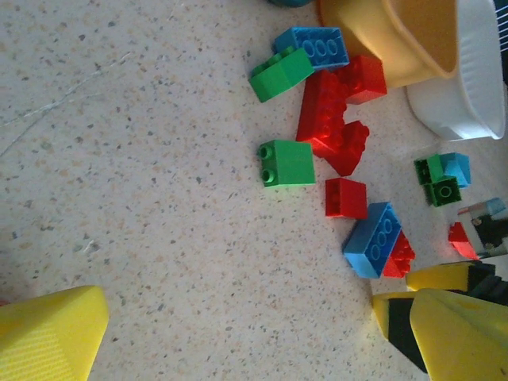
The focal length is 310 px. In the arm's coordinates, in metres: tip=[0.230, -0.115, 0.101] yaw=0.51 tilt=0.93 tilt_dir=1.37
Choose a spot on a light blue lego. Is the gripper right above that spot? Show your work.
Light blue lego: at (369, 246)
Where the gripper would land: (146, 278)
Offset right in the image ≈ 0.178 m
Offset up in the image ≈ 0.017 m
Image right, in the arm's axes = (cos(yaw), sin(yaw)) = (cos(0.51), sin(0.51)) = (0.873, 0.488)
Image up, in the arm's axes = (-sin(yaw), cos(yaw)) = (-0.488, 0.873)
Move = offset right × image right + offset up × image up = 0.178 × (0.873, 0.488) + 0.017 × (-0.488, 0.873) = (0.147, 0.102) m
New position = tip + move = (0.230, -0.115) + (0.147, 0.102) = (0.377, -0.013) m
Length of the move = √(0.147² + 0.102²) = 0.179 m
Lined up (within 0.02 m)? 0.179 ≥ 0.02, so no
